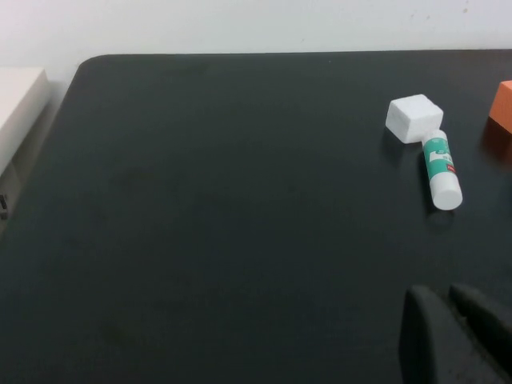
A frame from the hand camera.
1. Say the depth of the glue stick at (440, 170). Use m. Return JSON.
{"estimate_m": 0.383}
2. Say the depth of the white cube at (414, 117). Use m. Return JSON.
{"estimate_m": 0.430}
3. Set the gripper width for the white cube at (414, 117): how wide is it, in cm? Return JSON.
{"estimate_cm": 4.3}
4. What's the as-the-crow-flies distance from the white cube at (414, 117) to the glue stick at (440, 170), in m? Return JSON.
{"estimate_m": 0.069}
